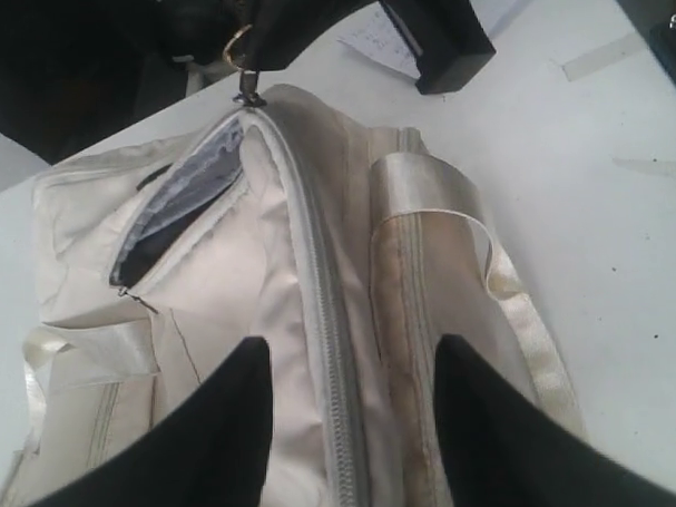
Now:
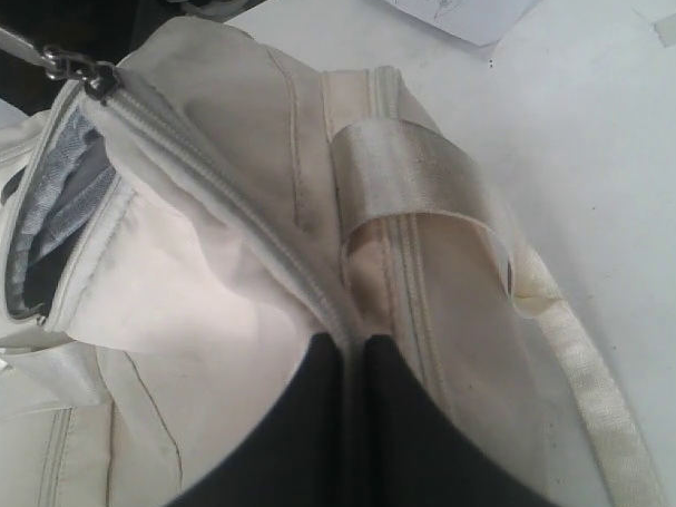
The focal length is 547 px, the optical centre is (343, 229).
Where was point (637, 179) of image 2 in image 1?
[549, 177]
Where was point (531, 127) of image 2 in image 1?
[474, 144]
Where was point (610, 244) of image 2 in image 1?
[530, 224]
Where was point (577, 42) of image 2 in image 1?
[507, 81]
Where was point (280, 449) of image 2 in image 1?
on the gripper
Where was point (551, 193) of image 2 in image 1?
[489, 190]
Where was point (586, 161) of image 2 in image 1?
[513, 166]
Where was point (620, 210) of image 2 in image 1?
[537, 199]
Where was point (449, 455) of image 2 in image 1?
on the gripper
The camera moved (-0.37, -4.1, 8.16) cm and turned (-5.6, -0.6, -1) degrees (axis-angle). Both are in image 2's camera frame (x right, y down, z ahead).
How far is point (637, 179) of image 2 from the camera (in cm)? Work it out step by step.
Same point in image 1: (549, 177)
Lens distortion: small
Corrected for the turn = (549, 177) rotated by (5.6, 0.6, 1) degrees = (560, 126)
Parallax in x = 560 - 637 = -77 px
Pixels from centre = 560 - 343 = 217 px
Depth = (focal length × move right - pixels from centre × move ahead) / parallax = (547 × (-0.37) - 217 × 8.16) / (-77) = (-202.39 - 1770.72) / (-77) = -1973.11 / (-77) = 25.6 cm
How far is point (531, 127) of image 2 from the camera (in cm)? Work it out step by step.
Same point in image 1: (474, 144)
Lens distortion: small
Corrected for the turn = (474, 144) rotated by (5.6, 0.6, 1) degrees = (485, 90)
Parallax in x = 485 - 531 = -46 px
Pixels from centre = 485 - 343 = 142 px
Depth = (focal length × move right - pixels from centre × move ahead) / parallax = (547 × (-0.37) - 142 × 8.16) / (-46) = (-202.39 - 1158.72) / (-46) = -1361.11 / (-46) = 29.6 cm
